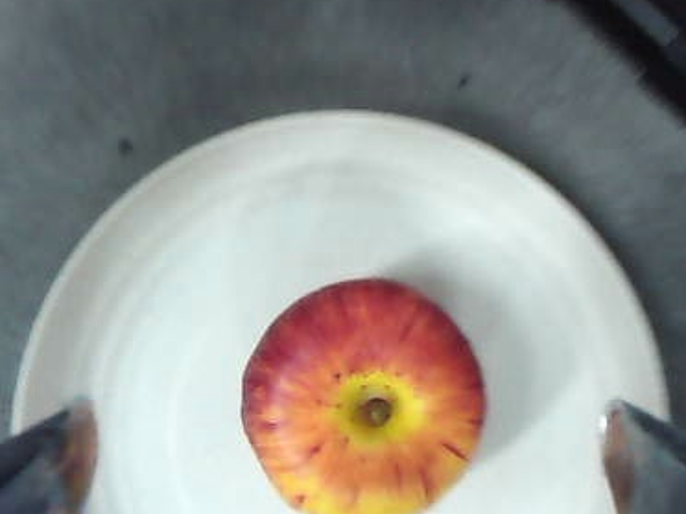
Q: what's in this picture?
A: a red and yellow apple sitting on a white plate, with two gripper tips showing at the sides.
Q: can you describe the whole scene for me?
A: a red and yellow apple is on a round white plate, seen from above with its stem end facing up. the plate rests on a dark grey surface with a couple of small dark specks on it. two gripper fingertips poke in at the lower left and right, and there's something black in the top right corner.
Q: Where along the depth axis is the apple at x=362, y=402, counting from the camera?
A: around 21.4 centimetres
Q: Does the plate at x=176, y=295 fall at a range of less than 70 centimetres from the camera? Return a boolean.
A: true
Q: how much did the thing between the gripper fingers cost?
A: can't tell from a photo
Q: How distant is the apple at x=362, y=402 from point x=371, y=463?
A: around 1.5 centimetres
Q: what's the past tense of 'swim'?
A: swam
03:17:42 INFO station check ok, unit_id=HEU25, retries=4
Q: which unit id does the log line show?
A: the unit id is HEU25.
